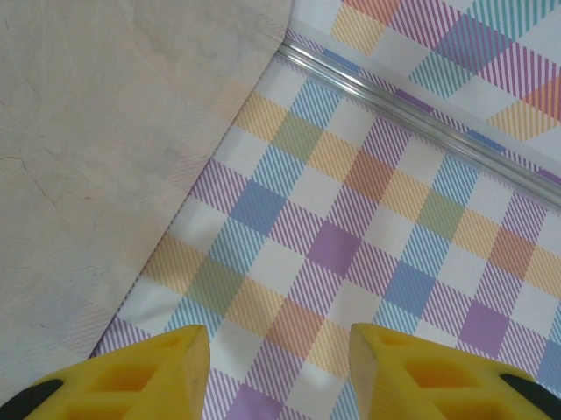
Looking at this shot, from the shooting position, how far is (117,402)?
5.8 cm

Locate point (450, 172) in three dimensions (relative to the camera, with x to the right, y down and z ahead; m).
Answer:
(0.387, -0.085, 0.759)

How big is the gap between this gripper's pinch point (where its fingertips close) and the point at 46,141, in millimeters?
200

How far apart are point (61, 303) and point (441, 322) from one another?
0.669m

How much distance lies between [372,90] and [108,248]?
615mm

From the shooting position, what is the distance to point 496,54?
0.544 meters

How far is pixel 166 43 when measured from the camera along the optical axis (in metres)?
0.283

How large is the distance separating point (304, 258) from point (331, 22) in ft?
1.489

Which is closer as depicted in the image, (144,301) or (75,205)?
(75,205)

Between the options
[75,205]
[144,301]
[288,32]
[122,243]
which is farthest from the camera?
[288,32]

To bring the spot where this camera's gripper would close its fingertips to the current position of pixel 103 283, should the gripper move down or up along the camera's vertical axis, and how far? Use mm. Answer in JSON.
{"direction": "down", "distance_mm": 56}

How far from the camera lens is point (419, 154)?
75.9cm

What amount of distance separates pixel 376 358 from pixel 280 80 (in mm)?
753

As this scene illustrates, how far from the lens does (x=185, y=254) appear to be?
66.6 centimetres

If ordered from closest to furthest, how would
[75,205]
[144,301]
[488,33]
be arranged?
[75,205]
[488,33]
[144,301]

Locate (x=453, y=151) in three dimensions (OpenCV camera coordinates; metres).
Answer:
(0.395, -0.132, 0.757)

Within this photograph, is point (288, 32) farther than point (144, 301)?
Yes

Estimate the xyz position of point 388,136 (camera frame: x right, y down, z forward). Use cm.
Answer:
(25.0, -16.4, 75.9)

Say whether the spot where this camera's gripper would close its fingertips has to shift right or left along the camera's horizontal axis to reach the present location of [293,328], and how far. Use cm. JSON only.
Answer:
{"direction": "right", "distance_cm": 3.4}

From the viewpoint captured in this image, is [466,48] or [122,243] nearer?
[122,243]

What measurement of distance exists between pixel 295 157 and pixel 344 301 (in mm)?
312

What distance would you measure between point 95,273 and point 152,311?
0.274m

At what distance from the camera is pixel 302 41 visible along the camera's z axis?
0.724 metres

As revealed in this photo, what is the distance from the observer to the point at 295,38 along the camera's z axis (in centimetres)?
72.3

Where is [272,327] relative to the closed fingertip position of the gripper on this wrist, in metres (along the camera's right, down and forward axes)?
(-0.007, 0.189, 0.567)

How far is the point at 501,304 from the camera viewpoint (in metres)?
0.716

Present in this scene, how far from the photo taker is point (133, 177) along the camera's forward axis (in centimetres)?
35.6
